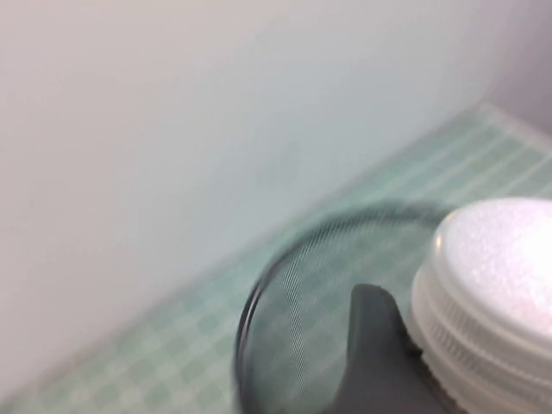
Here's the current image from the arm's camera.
The distance from the camera to the surface at (x=142, y=42) is 439 mm.
The distance from the camera to the surface at (x=106, y=340) is 649 mm.
The distance from the camera to the surface at (x=510, y=89) is 894 mm.
The distance from the camera to the surface at (x=29, y=171) is 451 mm.
The distance from the camera to the surface at (x=524, y=15) is 787 mm.
The distance from the camera to the surface at (x=310, y=49) is 562 mm.
From where the picture was taken, the surface at (x=185, y=302) is about 688 mm away.
Taking depth into account, the surface at (x=29, y=171) and the surface at (x=185, y=302) are 297 mm apart.
